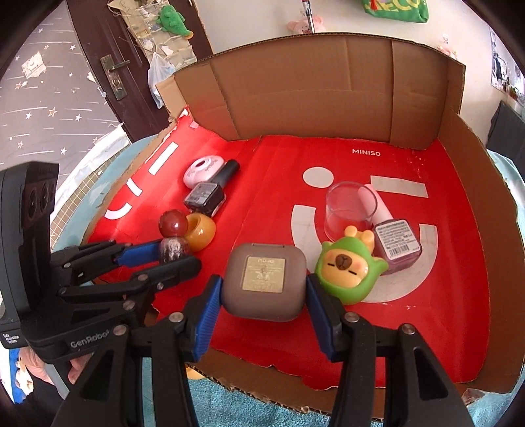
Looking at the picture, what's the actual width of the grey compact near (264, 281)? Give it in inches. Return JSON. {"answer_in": 1.8}
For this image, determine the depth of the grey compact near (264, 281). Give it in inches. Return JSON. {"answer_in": 4.3}
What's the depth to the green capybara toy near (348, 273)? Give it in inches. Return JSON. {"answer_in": 4.1}
